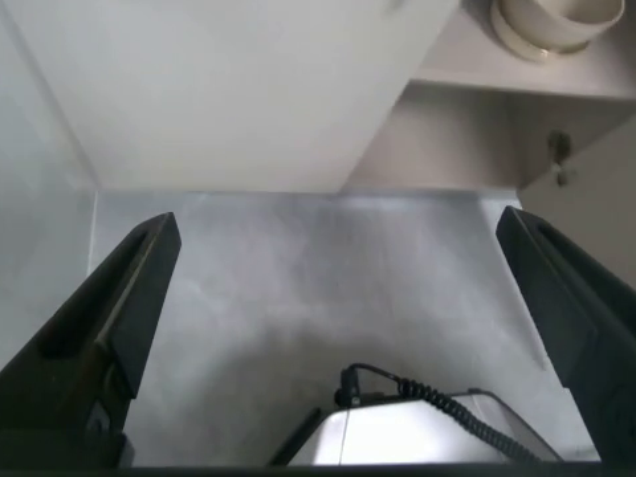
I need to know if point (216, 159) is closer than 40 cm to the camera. no
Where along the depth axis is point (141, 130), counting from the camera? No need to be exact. roughly 52 cm
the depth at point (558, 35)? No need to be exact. roughly 52 cm
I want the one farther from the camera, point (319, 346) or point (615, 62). point (319, 346)
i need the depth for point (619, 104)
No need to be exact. roughly 65 cm
